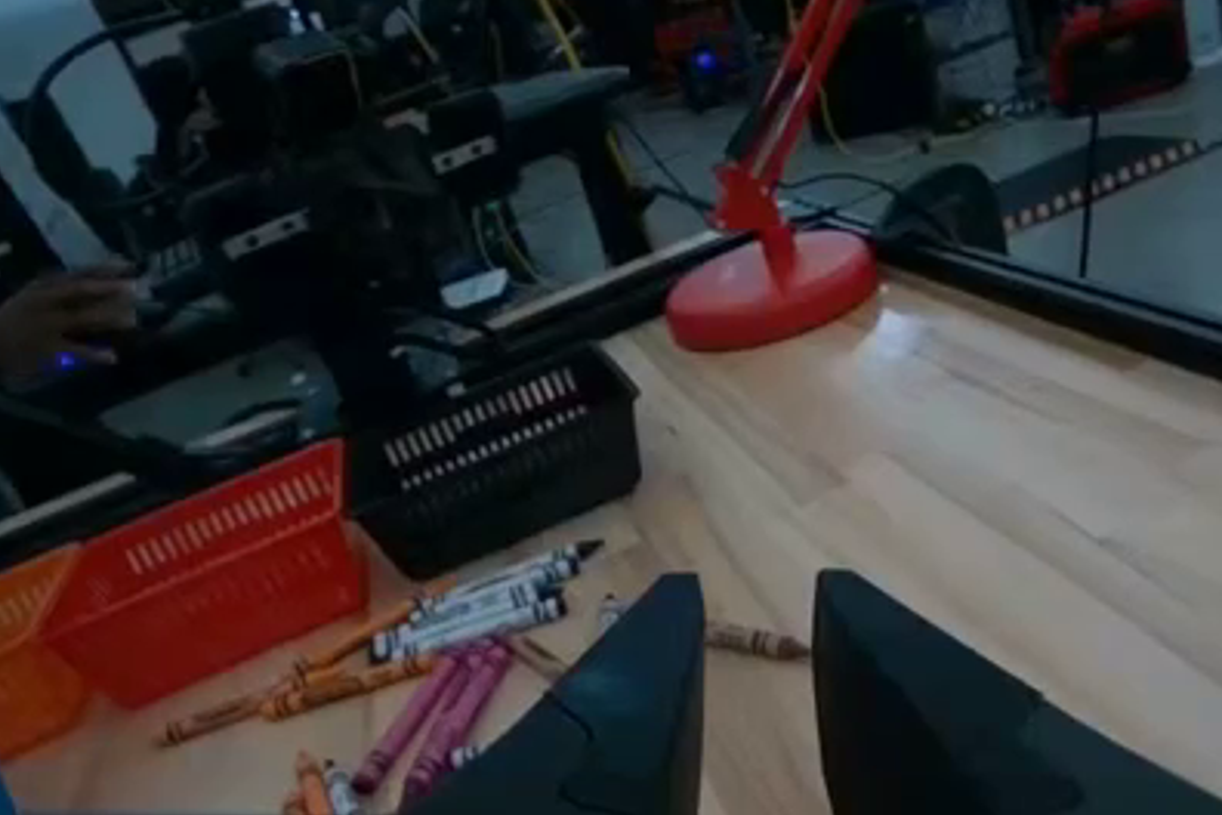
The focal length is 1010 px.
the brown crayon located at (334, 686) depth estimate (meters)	0.44
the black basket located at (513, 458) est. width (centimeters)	14
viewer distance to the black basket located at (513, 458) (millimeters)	504
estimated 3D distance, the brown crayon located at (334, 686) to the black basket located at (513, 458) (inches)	5
